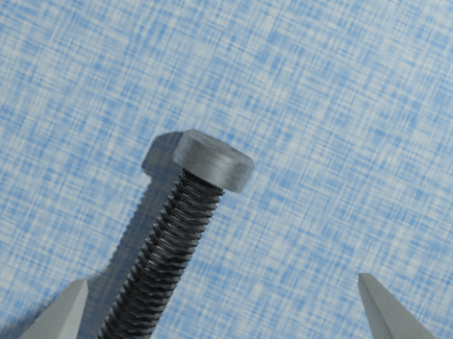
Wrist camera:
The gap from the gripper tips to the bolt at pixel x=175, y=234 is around 7.2 cm.
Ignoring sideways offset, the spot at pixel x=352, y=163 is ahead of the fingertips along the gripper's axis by 9.3 cm.
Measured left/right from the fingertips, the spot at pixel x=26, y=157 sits 8.1 cm left.
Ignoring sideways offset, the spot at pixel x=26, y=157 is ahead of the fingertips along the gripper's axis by 9.3 cm.
